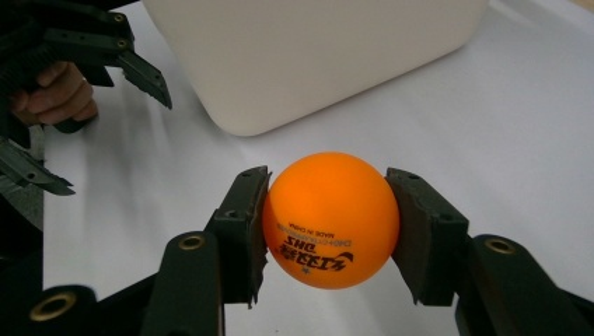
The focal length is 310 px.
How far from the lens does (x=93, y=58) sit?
20.4 centimetres

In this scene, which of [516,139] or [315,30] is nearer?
[315,30]

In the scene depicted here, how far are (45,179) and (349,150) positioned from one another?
0.629 ft

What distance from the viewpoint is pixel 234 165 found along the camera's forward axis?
0.239 m

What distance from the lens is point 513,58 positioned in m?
0.262

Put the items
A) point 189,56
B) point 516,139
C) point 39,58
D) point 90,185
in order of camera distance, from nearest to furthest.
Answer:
1. point 189,56
2. point 39,58
3. point 516,139
4. point 90,185

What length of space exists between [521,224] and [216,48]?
0.212 meters

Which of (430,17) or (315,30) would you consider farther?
(430,17)

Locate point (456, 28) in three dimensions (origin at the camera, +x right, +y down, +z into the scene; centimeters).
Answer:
(12.4, -10.8, 23.5)

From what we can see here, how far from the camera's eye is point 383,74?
0.242 metres

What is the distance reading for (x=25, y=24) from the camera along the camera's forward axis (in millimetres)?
187

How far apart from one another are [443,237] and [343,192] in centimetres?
2.2

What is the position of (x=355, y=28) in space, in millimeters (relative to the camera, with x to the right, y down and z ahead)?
(37, -88, 192)

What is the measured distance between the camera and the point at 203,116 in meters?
0.270

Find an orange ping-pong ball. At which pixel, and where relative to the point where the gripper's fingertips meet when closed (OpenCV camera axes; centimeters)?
(327,217), offset (-0.2, 0.4, -4.5)

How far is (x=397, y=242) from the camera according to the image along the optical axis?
0.077 metres

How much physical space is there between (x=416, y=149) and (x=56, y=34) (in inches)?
10.09

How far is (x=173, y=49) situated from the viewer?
17.3 centimetres

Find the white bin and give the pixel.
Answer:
(308, 53)
